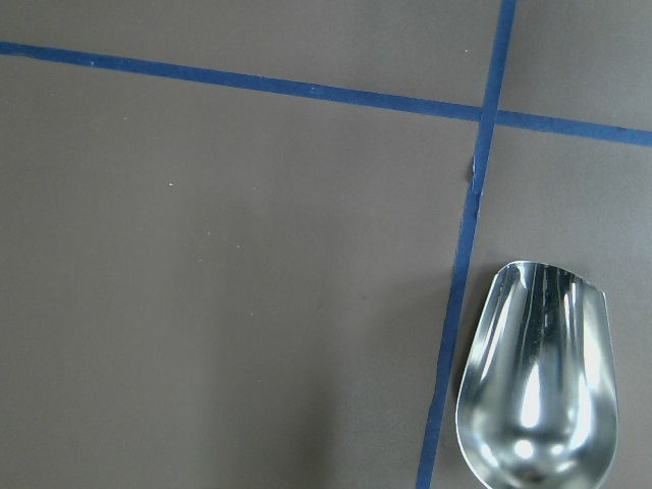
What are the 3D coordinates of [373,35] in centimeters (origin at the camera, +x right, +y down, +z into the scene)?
(3.2, -14.6, 33.1)

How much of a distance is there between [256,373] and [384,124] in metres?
0.200

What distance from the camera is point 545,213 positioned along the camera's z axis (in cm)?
32.3

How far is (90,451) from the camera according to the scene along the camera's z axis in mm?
352

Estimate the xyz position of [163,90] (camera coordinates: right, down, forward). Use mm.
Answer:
(-119, -112, 344)

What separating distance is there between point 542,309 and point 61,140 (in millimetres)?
362

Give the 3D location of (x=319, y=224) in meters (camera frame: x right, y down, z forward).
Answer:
(-0.006, -0.013, 0.336)

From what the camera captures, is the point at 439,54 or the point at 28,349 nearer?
the point at 439,54

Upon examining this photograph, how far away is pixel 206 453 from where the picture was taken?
34.5cm

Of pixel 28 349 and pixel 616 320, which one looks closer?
pixel 616 320

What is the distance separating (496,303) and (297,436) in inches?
6.64

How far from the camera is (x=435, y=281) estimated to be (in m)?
0.330

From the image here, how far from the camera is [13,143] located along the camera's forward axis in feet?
1.160

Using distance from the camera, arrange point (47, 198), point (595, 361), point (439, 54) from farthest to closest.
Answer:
point (47, 198), point (439, 54), point (595, 361)

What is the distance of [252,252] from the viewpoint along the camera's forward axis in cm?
34.0

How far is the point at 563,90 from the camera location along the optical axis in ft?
1.051

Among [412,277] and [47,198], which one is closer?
[412,277]

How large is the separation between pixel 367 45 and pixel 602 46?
159 mm

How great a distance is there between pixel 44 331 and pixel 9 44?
0.218 meters

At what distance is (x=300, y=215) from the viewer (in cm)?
33.7

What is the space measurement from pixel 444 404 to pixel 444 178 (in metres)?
0.158

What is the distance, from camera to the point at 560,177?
321 millimetres

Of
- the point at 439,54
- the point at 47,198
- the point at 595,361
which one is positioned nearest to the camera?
the point at 595,361
